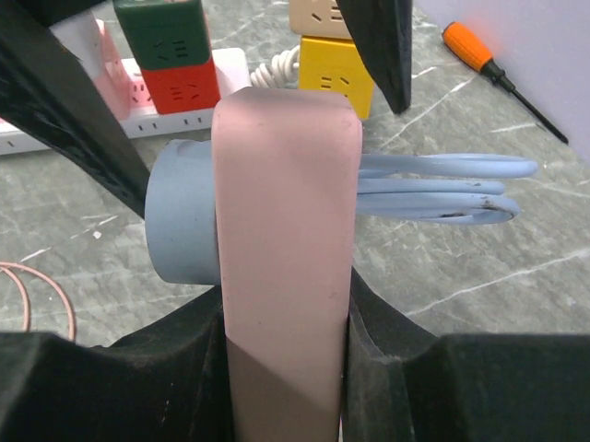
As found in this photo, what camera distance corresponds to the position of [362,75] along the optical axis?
29.6 cm

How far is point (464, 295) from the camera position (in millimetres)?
335

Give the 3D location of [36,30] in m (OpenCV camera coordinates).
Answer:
(-0.071, -0.052, 0.111)

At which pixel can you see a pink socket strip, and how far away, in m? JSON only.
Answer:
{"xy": [287, 249], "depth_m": 0.079}

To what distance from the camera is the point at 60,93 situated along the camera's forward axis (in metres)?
0.102

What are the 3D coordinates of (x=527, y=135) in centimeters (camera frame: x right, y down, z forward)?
(24.9, -9.1, 41.5)

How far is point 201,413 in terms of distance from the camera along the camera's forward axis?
0.078 metres

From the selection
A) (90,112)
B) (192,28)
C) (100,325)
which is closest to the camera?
(90,112)

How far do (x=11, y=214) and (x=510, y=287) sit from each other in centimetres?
43.7

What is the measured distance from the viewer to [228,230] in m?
0.079

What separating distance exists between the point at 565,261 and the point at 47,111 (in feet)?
1.318

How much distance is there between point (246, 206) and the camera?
0.250 ft

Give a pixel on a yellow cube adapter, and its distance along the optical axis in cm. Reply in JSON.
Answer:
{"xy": [335, 59], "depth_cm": 28.6}

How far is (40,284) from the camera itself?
0.327 m

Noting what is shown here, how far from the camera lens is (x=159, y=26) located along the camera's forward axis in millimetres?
269

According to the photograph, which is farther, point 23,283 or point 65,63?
point 23,283

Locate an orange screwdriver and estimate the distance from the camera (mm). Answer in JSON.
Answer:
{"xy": [476, 51], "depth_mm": 440}

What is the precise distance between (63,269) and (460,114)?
41.0 centimetres

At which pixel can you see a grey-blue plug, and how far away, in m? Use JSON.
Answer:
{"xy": [181, 226], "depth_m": 0.085}

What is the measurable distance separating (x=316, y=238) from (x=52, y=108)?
0.073 m

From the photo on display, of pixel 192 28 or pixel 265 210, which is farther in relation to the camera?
pixel 192 28
